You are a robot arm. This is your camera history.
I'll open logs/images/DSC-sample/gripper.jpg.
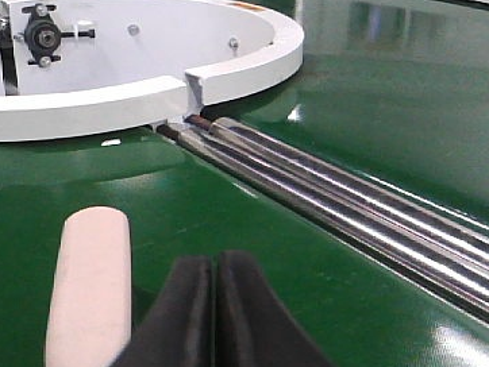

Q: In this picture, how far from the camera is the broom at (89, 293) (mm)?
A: approximately 311 millimetres
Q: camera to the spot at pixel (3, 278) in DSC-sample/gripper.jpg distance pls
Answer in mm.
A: approximately 422 millimetres
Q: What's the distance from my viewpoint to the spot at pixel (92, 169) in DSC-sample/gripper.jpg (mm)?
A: approximately 572 millimetres
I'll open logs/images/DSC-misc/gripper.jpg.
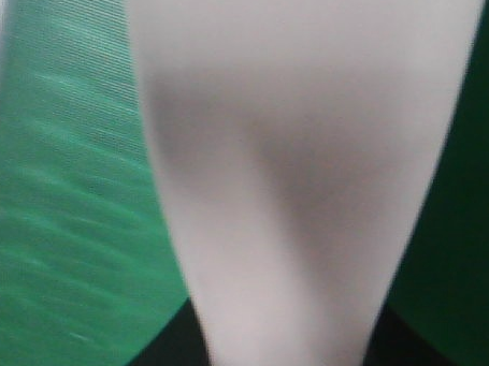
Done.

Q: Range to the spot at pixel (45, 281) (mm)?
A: approximately 241 millimetres
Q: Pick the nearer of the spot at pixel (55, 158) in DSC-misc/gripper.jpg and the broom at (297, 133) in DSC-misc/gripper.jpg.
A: the broom at (297, 133) in DSC-misc/gripper.jpg
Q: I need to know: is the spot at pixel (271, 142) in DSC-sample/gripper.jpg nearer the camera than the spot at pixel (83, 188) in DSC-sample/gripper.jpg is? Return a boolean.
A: false
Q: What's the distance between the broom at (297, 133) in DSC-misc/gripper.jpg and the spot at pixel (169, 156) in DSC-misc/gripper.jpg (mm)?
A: approximately 22 millimetres
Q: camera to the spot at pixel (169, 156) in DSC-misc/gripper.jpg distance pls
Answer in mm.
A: approximately 87 millimetres
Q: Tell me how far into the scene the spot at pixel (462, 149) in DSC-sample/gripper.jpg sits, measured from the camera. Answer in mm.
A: approximately 637 millimetres
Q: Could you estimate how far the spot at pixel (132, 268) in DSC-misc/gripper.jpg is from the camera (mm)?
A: approximately 235 millimetres
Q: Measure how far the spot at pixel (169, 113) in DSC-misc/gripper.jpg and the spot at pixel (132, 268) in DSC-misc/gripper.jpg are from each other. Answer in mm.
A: approximately 160 millimetres
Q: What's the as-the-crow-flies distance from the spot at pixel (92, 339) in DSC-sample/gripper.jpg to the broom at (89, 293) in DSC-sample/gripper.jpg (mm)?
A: approximately 35 millimetres
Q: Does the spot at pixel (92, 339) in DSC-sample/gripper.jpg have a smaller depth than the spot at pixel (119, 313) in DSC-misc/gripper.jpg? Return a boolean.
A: false
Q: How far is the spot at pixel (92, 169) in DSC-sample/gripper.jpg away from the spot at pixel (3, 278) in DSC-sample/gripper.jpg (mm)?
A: approximately 168 millimetres
